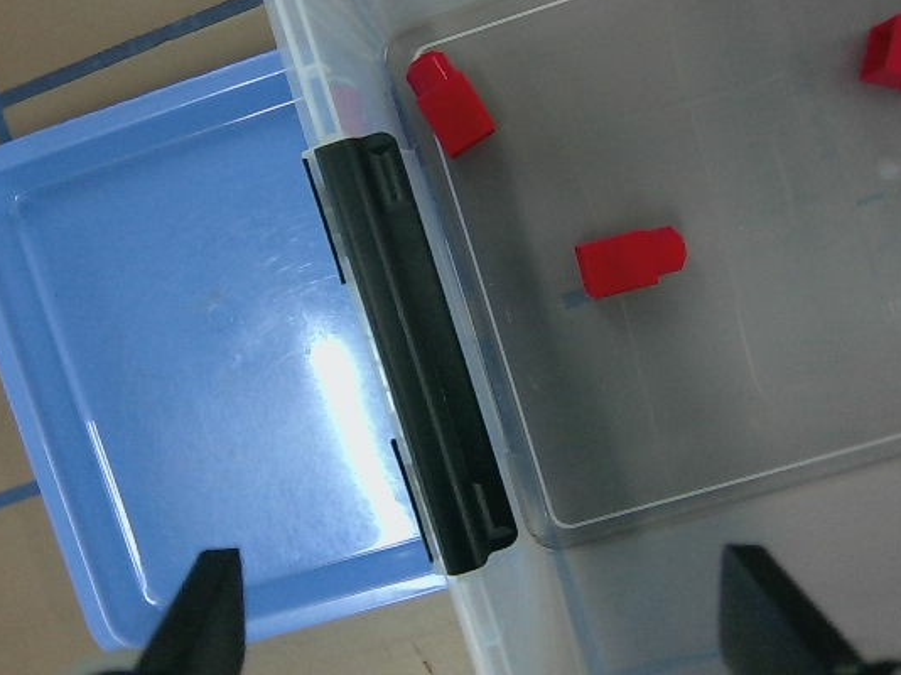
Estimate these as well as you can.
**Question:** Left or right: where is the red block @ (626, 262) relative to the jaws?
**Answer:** right

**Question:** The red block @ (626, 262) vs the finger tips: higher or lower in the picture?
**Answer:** higher

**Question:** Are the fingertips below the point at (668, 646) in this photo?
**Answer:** no

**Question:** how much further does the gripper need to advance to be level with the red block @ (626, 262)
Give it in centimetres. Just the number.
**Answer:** 28.4

